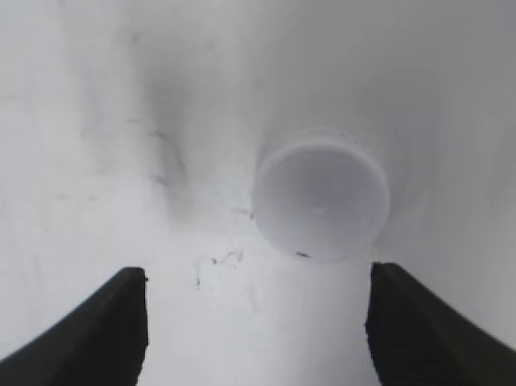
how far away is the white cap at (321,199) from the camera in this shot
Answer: Roughly 12.8 cm
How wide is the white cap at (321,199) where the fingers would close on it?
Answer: Roughly 3.8 cm
